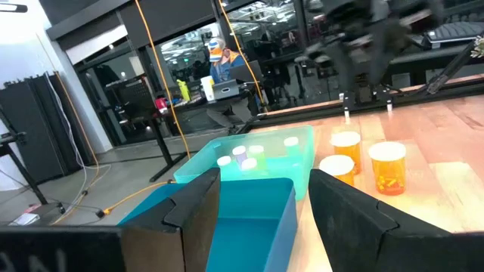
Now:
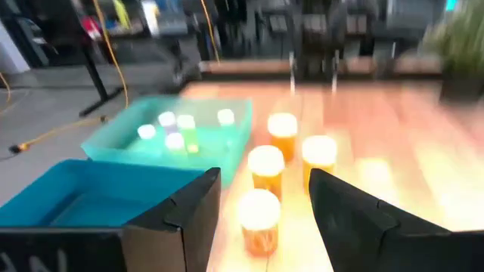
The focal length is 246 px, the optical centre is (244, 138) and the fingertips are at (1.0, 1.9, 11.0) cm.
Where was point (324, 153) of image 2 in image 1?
[396, 153]
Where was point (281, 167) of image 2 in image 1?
[353, 168]
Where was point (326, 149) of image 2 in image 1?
[397, 152]
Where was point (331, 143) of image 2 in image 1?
[398, 144]
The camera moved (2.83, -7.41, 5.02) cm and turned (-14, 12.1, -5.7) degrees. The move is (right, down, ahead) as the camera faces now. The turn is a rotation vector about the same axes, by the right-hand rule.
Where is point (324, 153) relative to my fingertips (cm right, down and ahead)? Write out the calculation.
Match in image 1: (396, 153)
Lens distortion: small
With the camera's turn undone = (396, 153) rotated by (14, -12.1, 5.7) degrees = (333, 105)
Disparity in y = 105 − 153 = -48 px
Pixels from centre = 105 − 138 = -33 px
Depth = (focal length × move down − pixels from centre × move ahead) ÷ disparity = (246 × (-7.41) − (-33) × 5.02) ÷ (-48) = (-1822.86 − (-165.66)) ÷ (-48) = -1657.2 ÷ (-48) = 34.5 cm
Right of the camera = (x − centre x) × depth ÷ focal length = (324 − 244) × 34.5 ÷ 246 = 11.2 cm
Down from the camera = (y − centre y) × depth ÷ focal length = (153 − 138) × 34.5 ÷ 246 = 2.1 cm
From the fingertips = (right, down, depth) − fingertips = (11.2, 2.1, 34.5) − (1.0, 1.9, 11.0) = (10.2, 0.2, 23.5) cm
If I closed now, would that point be between the fingertips? no
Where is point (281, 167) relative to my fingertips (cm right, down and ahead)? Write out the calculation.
Match in image 1: (353, 168)
Lens distortion: small
With the camera's turn undone = (353, 168) rotated by (14, -12.1, 5.7) degrees = (295, 115)
Disparity in y = 115 − 167 = -52 px
Pixels from centre = 115 − 138 = -23 px
Depth = (focal length × move down − pixels from centre × move ahead) ÷ disparity = (246 × (-7.41) − (-23) × 5.02) ÷ (-52) = (-1822.86 − (-115.46)) ÷ (-52) = -1707.4 ÷ (-52) = 32.8 cm
Right of the camera = (x − centre x) × depth ÷ focal length = (281 − 244) × 32.8 ÷ 246 = 4.9 cm
Down from the camera = (y − centre y) × depth ÷ focal length = (167 − 138) × 32.8 ÷ 246 = 3.9 cm
From the fingertips = (right, down, depth) − fingertips = (4.9, 3.9, 32.8) − (1.0, 1.9, 11.0) = (3.9, 2.0, 21.8) cm
If I closed now, would that point be between the fingertips? no
